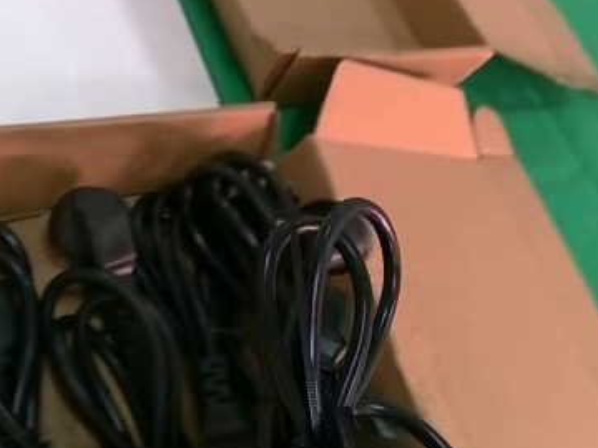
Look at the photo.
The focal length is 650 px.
camera range to the spot at (228, 148): 34.4 cm
camera range to the spot at (548, 27): 62.5 cm
camera range to the spot at (499, 128): 50.4 cm
